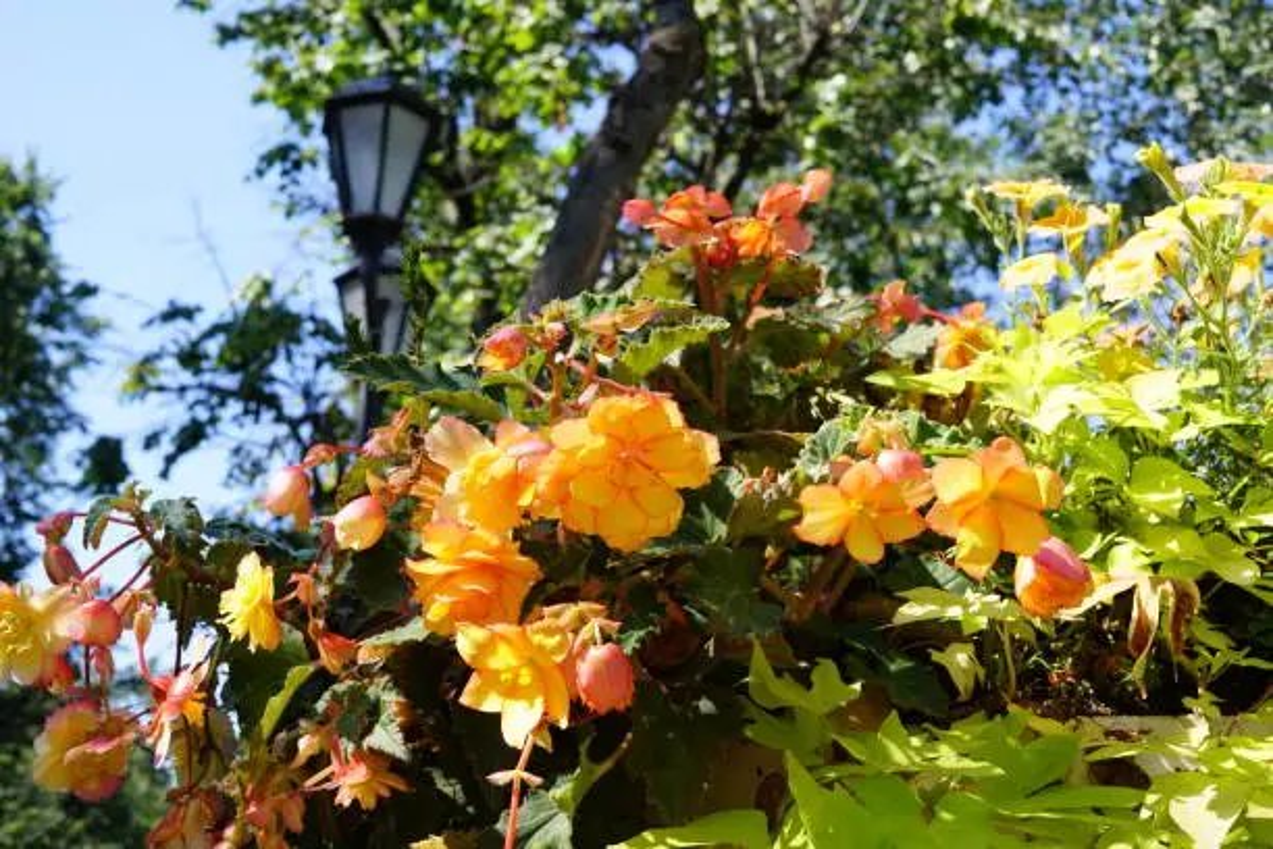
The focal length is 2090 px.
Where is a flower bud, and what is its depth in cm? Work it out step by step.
Location: (1051, 579)
Endpoints: (1022, 604), (1078, 556)
Size in the image = sqrt((1078 - 1022)**2 + (604 - 556)**2) = 74 px
Actual size ~ 3.1 cm
Depth = focal length * actual size / size in the image = 2090 * 3.1 / 74 = 87.6 cm
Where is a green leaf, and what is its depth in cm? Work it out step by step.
Location: (664, 346)
Endpoints: (616, 369), (722, 319)
Size in the image = sqrt((722 - 616)**2 + (369 - 319)**2) = 117 px
Actual size ~ 5.8 cm
Depth = focal length * actual size / size in the image = 2090 * 5.8 / 117 = 103.6 cm
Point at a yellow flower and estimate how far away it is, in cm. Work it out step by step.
Location: (625, 469)
Endpoints: (537, 506), (710, 435)
Size in the image = sqrt((710 - 537)**2 + (506 - 435)**2) = 187 px
Actual size ~ 8.1 cm
Depth = focal length * actual size / size in the image = 2090 * 8.1 / 187 = 90.5 cm
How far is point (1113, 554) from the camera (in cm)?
98.1
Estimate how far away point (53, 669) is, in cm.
102.9
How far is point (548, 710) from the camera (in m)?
0.89
